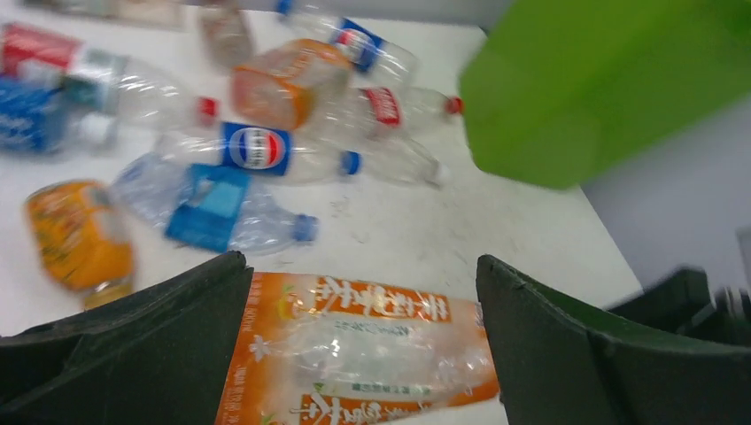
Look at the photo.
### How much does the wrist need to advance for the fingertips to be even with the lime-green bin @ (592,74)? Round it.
Roughly 0.34 meters.

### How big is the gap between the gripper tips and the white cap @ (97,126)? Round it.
Roughly 0.36 meters.

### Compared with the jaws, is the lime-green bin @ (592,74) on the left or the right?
Right.

